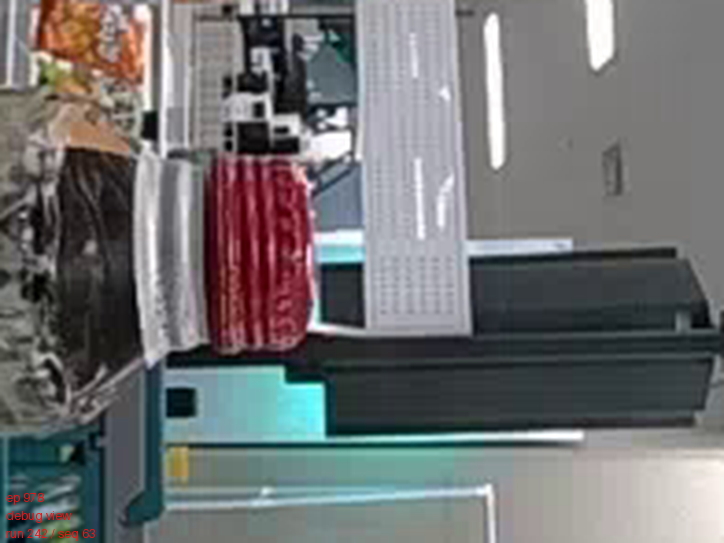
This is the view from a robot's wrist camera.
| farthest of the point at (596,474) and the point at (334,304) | The point at (596,474) |
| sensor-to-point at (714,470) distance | 7.4 feet |
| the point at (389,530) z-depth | 7.3 feet |
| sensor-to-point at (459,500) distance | 7.3 feet |
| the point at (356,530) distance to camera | 7.3 feet |
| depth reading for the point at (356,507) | 7.3 feet |
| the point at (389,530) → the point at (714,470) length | 2.8 feet |
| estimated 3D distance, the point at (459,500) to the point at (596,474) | 1.2 feet |
